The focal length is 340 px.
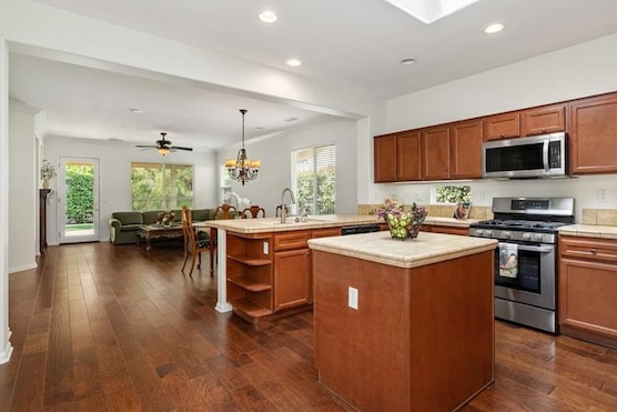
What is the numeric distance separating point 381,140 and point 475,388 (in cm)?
362

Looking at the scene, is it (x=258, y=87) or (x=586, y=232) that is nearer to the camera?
(x=586, y=232)

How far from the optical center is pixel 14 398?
7.13 ft

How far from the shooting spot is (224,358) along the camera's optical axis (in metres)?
2.66

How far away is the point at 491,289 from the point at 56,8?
12.8 ft

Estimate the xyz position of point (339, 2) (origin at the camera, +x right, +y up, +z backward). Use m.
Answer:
(0.24, 1.58, -2.60)

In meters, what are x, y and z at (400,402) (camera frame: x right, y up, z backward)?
(0.46, -0.98, -1.72)

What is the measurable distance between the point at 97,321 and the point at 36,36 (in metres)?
2.56

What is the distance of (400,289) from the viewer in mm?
1704

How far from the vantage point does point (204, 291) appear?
445 centimetres

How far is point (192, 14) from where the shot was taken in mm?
2821

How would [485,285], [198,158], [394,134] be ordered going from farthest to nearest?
[198,158] > [394,134] > [485,285]

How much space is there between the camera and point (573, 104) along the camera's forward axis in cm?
314

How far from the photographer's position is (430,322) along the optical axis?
1775 millimetres

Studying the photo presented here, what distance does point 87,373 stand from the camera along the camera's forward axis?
245 centimetres

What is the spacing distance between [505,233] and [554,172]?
75cm

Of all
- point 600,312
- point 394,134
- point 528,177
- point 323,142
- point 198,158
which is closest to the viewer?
point 600,312

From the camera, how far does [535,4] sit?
261 centimetres

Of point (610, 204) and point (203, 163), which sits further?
point (203, 163)

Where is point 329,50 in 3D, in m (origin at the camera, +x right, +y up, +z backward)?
(0.22, 1.62, -3.50)

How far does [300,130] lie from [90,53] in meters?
4.75

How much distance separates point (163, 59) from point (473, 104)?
3625 millimetres

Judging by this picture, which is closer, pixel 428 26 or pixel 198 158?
pixel 428 26
